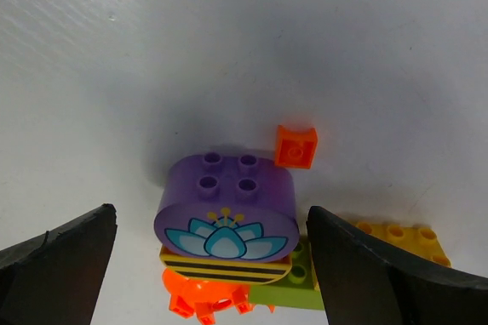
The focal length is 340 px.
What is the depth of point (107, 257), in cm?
14.1
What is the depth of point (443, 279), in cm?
6.8
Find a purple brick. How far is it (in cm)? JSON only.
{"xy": [228, 198], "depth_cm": 13.6}
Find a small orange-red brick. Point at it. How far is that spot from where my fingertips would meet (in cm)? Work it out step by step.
Where the fingertips would meet: pixel (210, 212), depth ≈ 14.9 cm
Small orange-red brick: pixel (295, 145), depth ≈ 14.1 cm
Forward = object depth - fingertip depth = 14.1 - 14.9 = -0.8 cm
Right of the fingertips ≈ 3.6 cm
Down from the fingertips ≈ -2.9 cm
Distance = √(forward² + right² + down²) = √((-0.8)² + 3.6² + (-2.9)²) = 4.7 cm
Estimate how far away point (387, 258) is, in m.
0.086
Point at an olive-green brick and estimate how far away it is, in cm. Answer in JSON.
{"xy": [301, 285], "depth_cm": 17.0}
